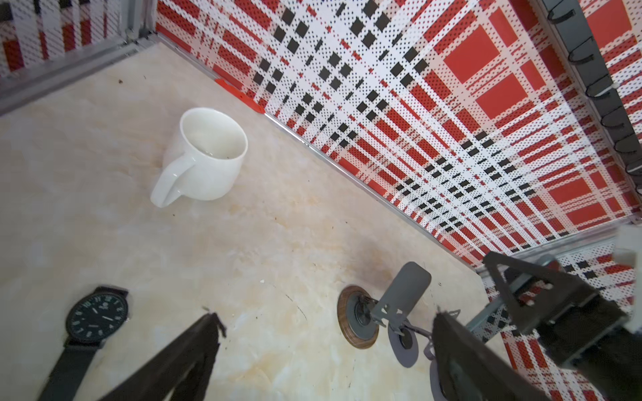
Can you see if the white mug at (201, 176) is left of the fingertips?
Yes.
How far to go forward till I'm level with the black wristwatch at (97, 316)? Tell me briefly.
7.4 cm forward.
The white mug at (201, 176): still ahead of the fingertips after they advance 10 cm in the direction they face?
Yes.
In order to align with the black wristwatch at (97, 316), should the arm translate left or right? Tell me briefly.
I'd say left.
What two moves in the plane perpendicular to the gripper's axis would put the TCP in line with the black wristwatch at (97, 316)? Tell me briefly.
You'd move 20.5 cm left and 9.3 cm down.
